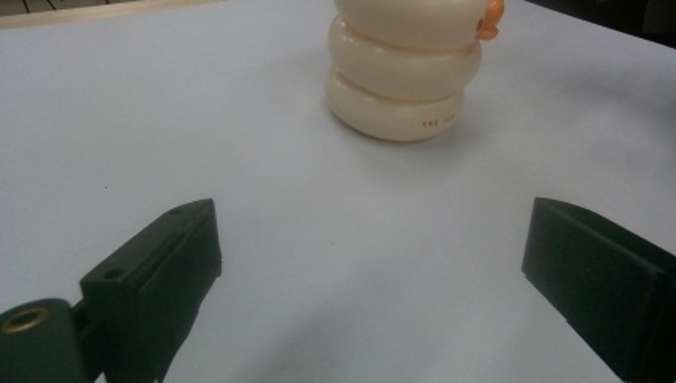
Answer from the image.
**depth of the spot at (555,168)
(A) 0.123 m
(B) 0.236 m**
(B) 0.236 m

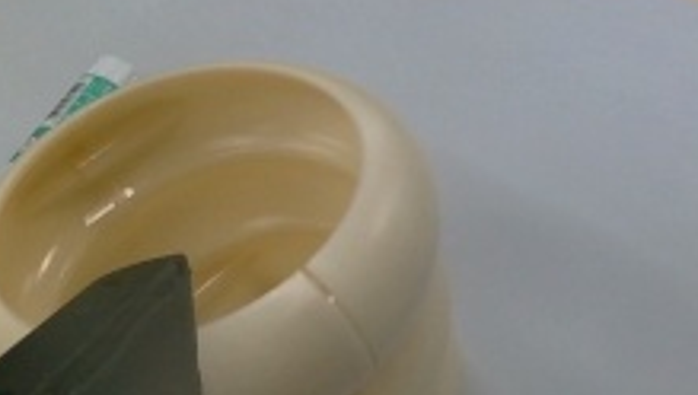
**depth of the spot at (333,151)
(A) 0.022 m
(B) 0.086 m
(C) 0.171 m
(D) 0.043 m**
(C) 0.171 m

